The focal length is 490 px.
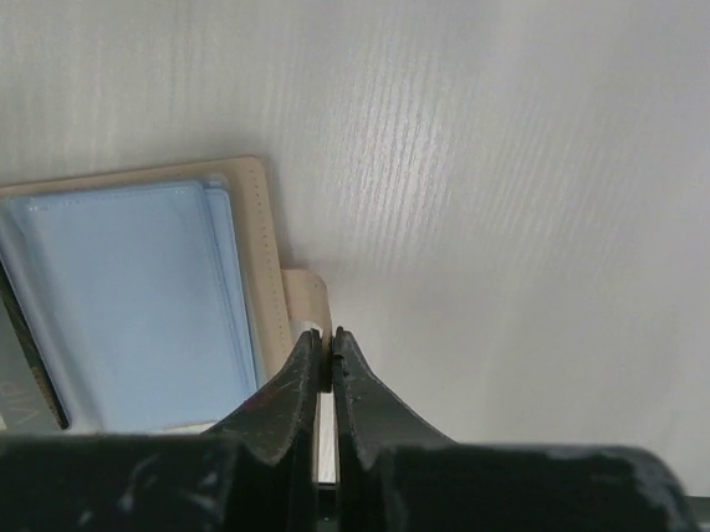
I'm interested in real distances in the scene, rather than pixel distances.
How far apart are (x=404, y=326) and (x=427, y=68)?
0.315 feet

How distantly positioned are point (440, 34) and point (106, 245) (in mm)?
128

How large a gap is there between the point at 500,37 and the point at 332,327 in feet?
0.388

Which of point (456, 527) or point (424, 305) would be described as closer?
point (456, 527)

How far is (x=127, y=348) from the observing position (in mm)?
172

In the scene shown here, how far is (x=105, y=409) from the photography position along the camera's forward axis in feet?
0.595

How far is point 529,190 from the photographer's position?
0.183 metres

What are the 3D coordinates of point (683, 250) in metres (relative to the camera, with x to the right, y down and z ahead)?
(0.136, -0.006, 0.203)

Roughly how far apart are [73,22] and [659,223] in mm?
219

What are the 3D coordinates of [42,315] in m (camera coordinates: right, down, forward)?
(-0.108, 0.017, 0.164)

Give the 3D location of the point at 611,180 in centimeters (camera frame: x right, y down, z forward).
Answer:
(9.7, -3.2, 18.6)

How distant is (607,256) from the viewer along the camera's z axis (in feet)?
0.653

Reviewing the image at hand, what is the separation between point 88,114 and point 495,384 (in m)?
0.189

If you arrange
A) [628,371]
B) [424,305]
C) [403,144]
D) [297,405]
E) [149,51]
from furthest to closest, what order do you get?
1. [628,371]
2. [424,305]
3. [403,144]
4. [149,51]
5. [297,405]

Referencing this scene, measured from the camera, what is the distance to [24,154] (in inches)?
5.96

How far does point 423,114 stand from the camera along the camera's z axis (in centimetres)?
16.6

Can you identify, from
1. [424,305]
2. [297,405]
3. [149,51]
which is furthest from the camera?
[424,305]

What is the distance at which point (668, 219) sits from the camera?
0.645ft

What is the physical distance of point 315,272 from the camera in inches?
7.17

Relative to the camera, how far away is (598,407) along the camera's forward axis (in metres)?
0.231

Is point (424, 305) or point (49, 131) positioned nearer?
point (49, 131)

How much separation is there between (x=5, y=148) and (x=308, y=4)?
10.5cm

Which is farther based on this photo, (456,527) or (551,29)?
(551,29)
